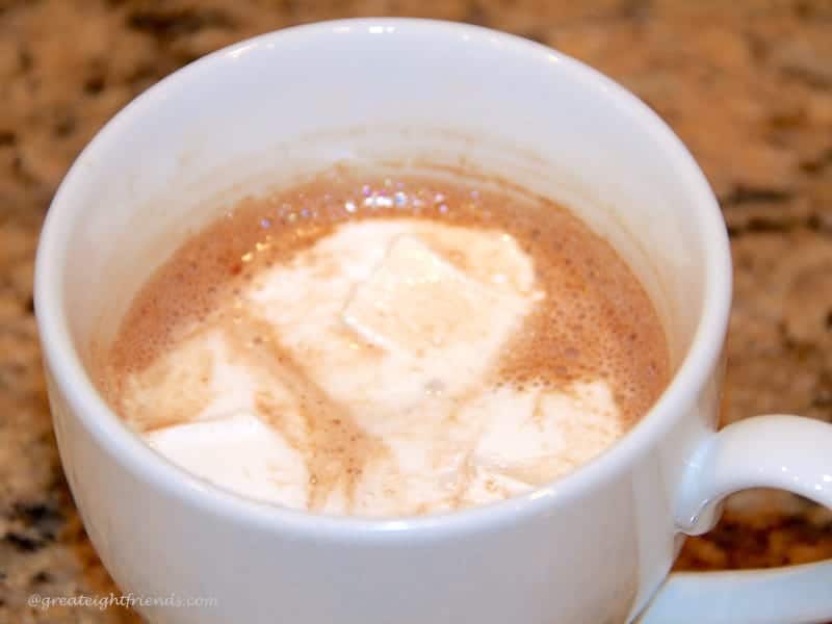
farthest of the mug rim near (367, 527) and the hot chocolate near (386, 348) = The hot chocolate
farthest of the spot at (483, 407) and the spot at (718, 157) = The spot at (718, 157)
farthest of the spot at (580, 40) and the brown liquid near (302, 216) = The spot at (580, 40)
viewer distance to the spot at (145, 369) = 11.6 inches
